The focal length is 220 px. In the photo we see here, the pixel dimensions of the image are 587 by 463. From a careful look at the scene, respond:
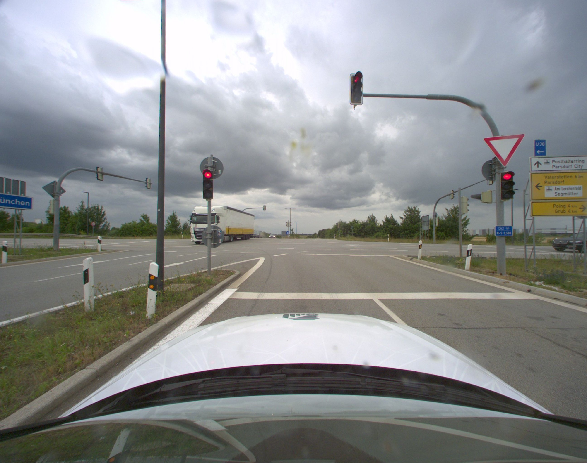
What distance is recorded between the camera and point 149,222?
42.0 m

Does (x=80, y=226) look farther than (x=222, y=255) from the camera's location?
Yes

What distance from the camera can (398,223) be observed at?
141 ft

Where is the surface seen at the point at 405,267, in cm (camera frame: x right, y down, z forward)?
(439, 152, 897)

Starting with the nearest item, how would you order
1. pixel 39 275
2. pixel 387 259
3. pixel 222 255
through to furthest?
1. pixel 39 275
2. pixel 387 259
3. pixel 222 255

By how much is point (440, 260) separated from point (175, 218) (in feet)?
150

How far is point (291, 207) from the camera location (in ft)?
162

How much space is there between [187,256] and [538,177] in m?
16.5

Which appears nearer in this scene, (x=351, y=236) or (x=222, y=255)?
(x=222, y=255)

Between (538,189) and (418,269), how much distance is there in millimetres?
5513

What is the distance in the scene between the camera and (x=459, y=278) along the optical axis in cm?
683

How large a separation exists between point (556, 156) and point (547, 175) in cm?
79

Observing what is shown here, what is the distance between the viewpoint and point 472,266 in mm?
8875

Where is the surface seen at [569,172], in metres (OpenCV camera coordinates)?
(10.41, -2.20, 8.41)

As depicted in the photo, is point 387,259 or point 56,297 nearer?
point 56,297

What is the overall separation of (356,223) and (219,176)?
45.6 metres

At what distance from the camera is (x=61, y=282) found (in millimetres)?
6571

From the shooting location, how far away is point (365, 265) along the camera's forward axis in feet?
31.8

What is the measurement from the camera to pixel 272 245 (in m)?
21.0

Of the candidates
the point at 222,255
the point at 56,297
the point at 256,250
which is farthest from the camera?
the point at 256,250

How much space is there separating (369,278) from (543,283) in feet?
14.7

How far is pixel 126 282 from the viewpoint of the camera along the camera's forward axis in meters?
6.43

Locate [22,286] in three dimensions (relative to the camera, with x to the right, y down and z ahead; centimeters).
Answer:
(-764, 155, 611)
